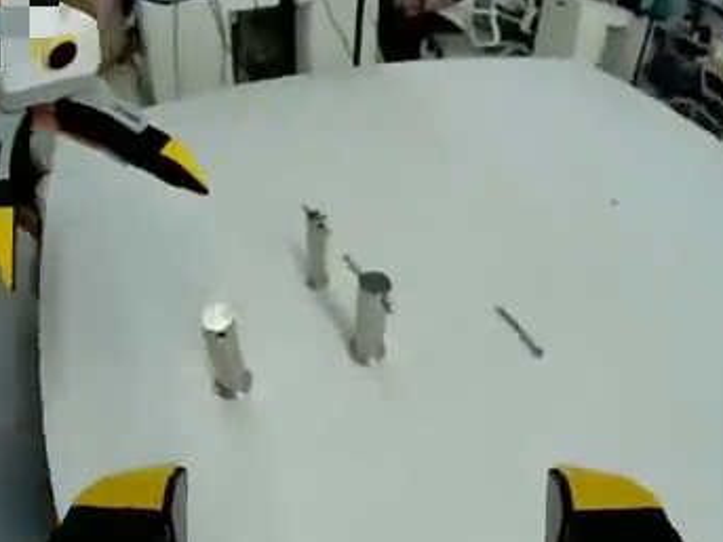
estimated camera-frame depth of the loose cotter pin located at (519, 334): 12.4 in
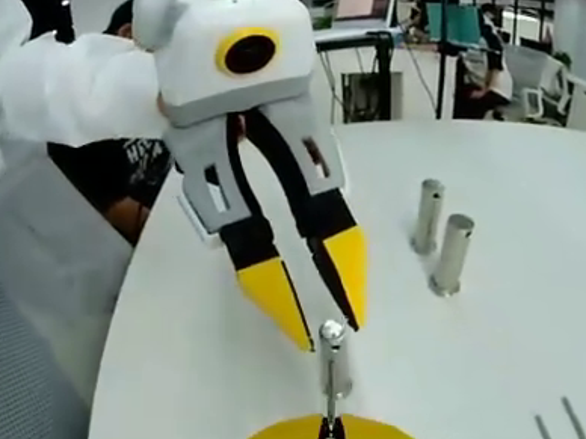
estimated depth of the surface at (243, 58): 4.9 in
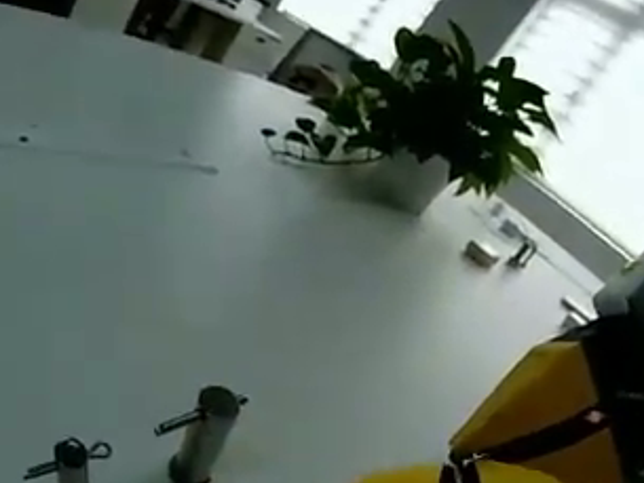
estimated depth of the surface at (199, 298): 13.5 in
